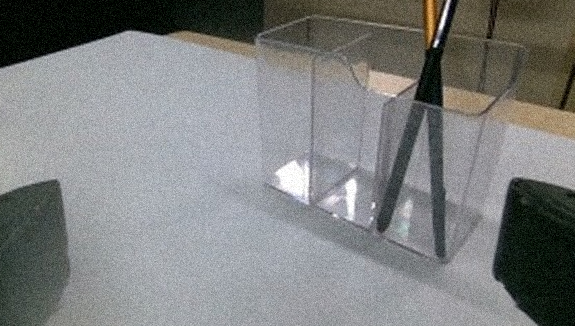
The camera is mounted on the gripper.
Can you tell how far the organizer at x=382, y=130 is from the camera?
In camera coordinates, the organizer at x=382, y=130 has a depth of 22.6cm.
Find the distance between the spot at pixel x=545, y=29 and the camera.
The photo places the spot at pixel x=545, y=29 at a depth of 133.2cm.
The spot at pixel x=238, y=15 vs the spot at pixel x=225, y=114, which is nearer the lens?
Between the spot at pixel x=238, y=15 and the spot at pixel x=225, y=114, the one that comes first in depth is the spot at pixel x=225, y=114.
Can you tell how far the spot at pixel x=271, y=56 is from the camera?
The distance between the camera and the spot at pixel x=271, y=56 comes out to 25.2cm.
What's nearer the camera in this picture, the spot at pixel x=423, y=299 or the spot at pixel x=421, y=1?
In the depth comparison of the spot at pixel x=423, y=299 and the spot at pixel x=421, y=1, the closer one is the spot at pixel x=423, y=299.
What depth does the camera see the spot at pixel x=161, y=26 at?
From the lens, the spot at pixel x=161, y=26 is about 137.0cm away.
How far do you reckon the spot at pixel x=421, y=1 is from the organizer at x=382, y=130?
The distance of the spot at pixel x=421, y=1 from the organizer at x=382, y=130 is about 141.5cm.
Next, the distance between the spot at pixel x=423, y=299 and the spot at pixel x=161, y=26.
Going straight from the spot at pixel x=423, y=299 to the spot at pixel x=161, y=26 covers 133.3cm.
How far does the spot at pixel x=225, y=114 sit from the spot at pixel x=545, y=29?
Measured point to point, the spot at pixel x=545, y=29 and the spot at pixel x=225, y=114 are 125.5cm apart.
